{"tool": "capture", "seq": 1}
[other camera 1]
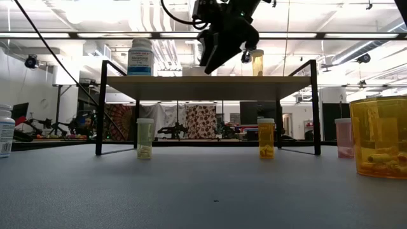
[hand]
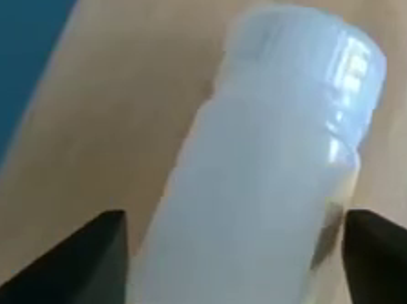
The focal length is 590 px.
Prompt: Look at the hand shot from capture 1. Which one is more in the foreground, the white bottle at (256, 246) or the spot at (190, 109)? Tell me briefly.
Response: The white bottle at (256, 246), by the look of it.

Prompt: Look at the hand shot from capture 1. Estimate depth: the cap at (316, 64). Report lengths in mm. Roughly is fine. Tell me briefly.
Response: 104 millimeters.

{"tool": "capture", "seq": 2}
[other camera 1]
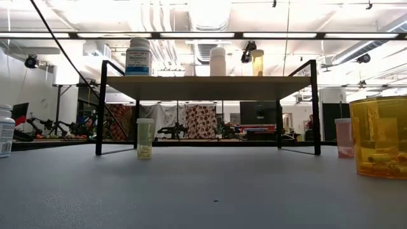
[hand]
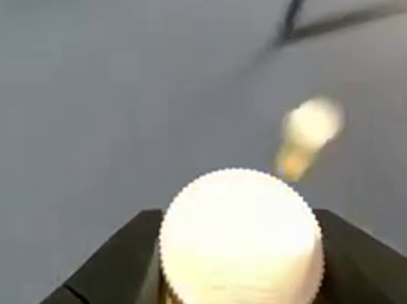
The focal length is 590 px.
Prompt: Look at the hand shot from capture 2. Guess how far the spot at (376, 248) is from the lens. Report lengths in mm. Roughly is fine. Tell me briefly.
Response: Depth: 90 millimeters.

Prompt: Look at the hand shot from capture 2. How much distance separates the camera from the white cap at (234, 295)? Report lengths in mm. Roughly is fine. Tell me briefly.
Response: I'd estimate 87 millimeters.

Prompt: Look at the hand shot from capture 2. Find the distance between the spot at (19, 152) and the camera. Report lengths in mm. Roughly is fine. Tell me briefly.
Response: 370 millimeters or so.

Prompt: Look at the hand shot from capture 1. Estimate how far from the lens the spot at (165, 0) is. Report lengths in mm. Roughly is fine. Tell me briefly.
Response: The depth is 130 millimeters.

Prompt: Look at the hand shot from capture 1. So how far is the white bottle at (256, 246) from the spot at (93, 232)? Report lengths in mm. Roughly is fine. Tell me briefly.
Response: Looks like 27 millimeters.

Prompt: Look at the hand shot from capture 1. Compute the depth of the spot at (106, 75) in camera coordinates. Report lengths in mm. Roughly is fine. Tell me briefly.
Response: I'd say 124 millimeters.

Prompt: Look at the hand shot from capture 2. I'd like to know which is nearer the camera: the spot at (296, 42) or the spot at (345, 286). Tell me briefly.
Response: I'd say the spot at (345, 286).

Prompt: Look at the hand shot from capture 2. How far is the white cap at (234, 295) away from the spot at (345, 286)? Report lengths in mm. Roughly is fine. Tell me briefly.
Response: Best guess: 16 millimeters.

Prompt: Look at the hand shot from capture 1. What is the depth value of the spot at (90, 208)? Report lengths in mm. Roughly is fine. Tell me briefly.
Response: Estimated at 121 millimeters.

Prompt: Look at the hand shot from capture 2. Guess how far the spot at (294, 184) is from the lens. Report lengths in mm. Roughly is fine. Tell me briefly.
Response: 384 millimeters, roughly.

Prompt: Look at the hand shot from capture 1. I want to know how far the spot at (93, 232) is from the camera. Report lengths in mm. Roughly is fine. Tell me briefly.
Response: It's roughly 94 millimeters from the lens.

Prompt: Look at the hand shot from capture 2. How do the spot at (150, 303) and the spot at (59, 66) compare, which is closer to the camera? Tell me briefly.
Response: The spot at (150, 303) is closest.

